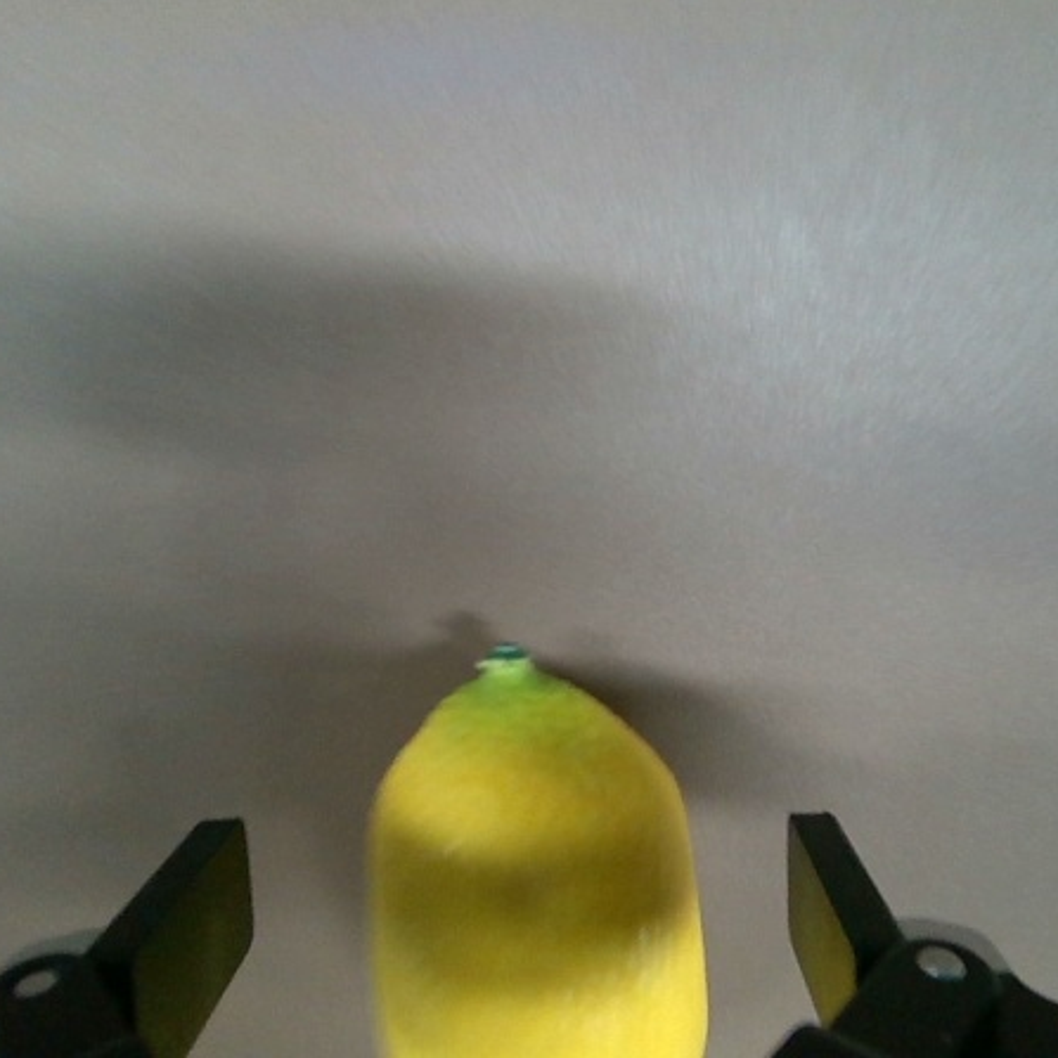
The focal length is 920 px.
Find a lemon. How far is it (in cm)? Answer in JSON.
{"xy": [536, 914], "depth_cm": 13.7}
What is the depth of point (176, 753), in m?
0.189
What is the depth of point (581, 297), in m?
0.173
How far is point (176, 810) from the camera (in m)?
0.191
